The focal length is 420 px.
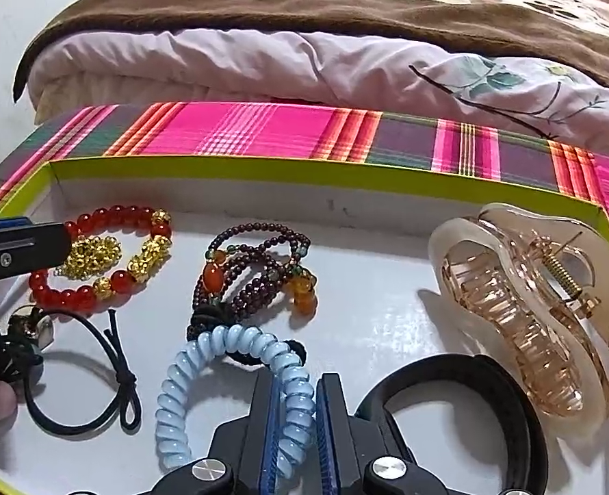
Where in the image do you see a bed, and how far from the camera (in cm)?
(400, 14), 58.2 cm

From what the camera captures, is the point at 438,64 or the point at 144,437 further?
the point at 438,64

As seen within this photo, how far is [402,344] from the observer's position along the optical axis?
145mm

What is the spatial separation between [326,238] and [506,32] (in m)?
0.593

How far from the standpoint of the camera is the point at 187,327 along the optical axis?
0.147m

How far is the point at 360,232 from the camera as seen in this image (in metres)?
0.183

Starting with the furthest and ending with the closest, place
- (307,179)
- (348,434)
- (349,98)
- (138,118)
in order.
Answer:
(349,98) → (138,118) → (307,179) → (348,434)

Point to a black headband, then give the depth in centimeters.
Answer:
(469, 390), 12.9 centimeters

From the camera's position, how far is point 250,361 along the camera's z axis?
0.136 metres

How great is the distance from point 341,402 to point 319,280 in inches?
2.86

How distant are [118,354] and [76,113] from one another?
0.269 m

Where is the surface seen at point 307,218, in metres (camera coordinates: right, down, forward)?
(0.001, -0.013, 0.186)

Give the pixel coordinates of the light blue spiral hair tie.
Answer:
[228,383]

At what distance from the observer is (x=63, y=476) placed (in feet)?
0.372

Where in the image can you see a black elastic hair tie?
(70, 370)

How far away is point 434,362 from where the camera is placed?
124 mm

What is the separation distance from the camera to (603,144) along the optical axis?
0.407m

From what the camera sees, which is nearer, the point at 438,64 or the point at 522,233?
the point at 522,233

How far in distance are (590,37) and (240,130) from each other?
0.776 metres

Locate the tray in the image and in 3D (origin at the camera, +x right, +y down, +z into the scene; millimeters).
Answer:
[352, 179], at (20, -29, 173)

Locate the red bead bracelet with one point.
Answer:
(106, 260)

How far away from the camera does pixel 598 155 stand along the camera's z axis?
0.230 meters

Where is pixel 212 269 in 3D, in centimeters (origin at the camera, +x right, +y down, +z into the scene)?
(-3.3, 0.8, 14.8)
